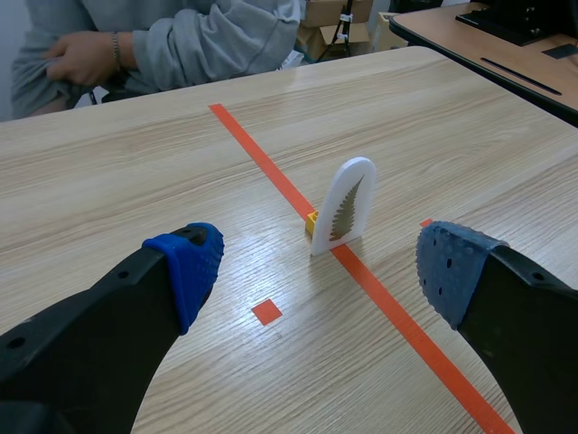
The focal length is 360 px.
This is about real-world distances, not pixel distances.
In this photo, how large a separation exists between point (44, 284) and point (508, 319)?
0.350m

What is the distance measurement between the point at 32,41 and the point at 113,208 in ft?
1.514

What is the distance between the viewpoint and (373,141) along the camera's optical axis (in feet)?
1.680

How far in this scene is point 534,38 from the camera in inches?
35.38

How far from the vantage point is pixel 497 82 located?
2.362 feet

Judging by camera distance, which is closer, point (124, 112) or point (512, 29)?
point (124, 112)

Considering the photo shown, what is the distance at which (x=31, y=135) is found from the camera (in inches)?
17.18

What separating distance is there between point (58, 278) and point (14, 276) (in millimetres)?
37

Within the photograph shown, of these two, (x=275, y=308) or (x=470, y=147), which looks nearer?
(x=275, y=308)

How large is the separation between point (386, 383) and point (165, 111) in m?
0.444

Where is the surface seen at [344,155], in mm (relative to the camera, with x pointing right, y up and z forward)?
(71, 93, 481)

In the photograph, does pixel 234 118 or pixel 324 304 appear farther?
pixel 234 118

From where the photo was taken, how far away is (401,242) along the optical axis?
38.7 centimetres

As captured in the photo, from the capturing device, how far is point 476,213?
43.2 centimetres

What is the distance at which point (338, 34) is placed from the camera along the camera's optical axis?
2.320 metres

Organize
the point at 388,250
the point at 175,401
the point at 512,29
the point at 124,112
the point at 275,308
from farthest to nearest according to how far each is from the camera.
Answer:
the point at 512,29, the point at 124,112, the point at 388,250, the point at 275,308, the point at 175,401

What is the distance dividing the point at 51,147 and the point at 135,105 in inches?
5.12

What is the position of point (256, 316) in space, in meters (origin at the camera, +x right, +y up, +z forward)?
(-0.032, -0.081, 0.310)

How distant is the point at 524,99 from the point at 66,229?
80.4 cm

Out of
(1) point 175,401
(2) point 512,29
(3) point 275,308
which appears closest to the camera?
(1) point 175,401

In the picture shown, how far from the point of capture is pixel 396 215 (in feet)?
1.359

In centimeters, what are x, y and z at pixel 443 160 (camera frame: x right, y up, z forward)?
(21.5, 9.1, 50.0)

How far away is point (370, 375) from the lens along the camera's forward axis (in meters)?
0.286
